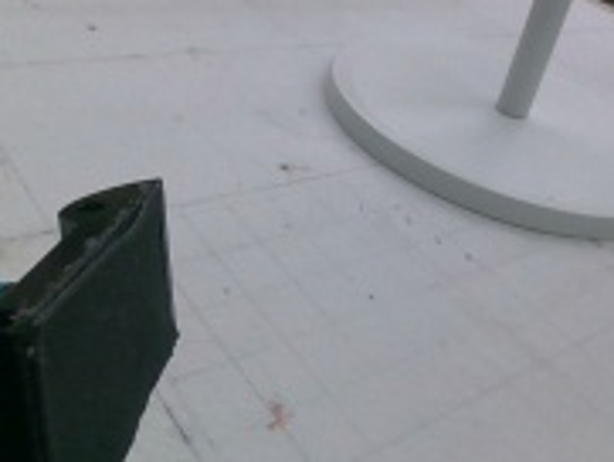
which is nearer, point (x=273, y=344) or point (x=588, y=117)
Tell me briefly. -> point (x=273, y=344)
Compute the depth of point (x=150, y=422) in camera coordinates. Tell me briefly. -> About 8.2 in from the camera.
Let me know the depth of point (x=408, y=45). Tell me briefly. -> Approximately 17.8 in.
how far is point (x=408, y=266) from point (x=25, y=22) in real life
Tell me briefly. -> I'd say 9.9 in.
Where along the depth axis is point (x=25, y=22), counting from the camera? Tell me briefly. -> Somewhere near 15.6 in.
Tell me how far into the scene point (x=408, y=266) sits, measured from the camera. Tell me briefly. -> 11.3 in.
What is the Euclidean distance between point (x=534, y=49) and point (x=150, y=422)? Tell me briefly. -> It comes to 10.9 in.
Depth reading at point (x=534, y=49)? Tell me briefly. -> I'd say 14.8 in.
